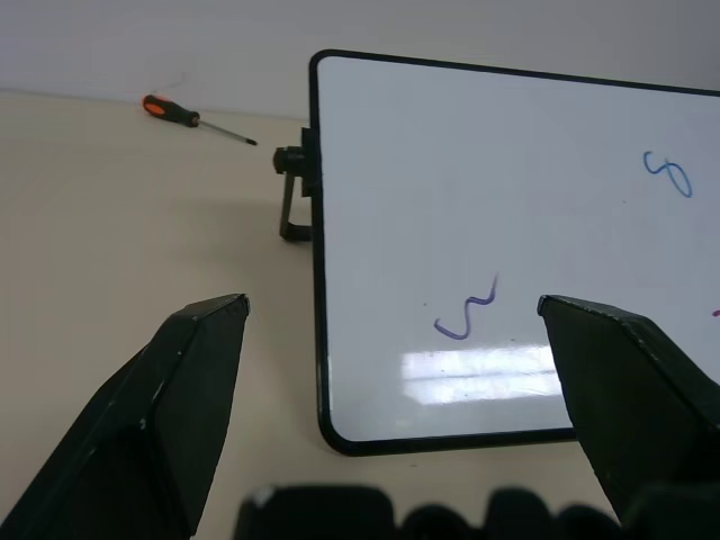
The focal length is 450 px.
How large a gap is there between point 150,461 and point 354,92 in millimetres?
238

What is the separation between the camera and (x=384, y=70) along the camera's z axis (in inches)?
10.51

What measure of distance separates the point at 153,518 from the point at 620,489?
0.075 m

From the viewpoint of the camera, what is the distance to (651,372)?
6.7 cm

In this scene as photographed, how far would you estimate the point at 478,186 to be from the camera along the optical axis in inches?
9.64

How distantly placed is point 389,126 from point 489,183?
0.215ft

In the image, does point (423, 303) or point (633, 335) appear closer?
point (633, 335)

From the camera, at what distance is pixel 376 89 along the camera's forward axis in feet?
0.856

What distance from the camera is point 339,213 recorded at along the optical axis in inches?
8.84

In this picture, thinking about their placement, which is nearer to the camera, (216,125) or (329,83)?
(329,83)

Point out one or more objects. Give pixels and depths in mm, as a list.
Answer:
- squiggle (467,318): 209 mm

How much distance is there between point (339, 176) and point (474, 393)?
12.7 cm

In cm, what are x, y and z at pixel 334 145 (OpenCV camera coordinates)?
(-1.4, -7.0, 24.0)

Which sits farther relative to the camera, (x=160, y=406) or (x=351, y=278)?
(x=351, y=278)

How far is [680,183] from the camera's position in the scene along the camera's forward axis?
0.261 metres

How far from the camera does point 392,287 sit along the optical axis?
21.1 cm

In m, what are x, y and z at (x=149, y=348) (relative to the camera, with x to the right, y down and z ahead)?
(-0.034, 0.012, 0.070)

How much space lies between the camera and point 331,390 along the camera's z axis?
18.6cm
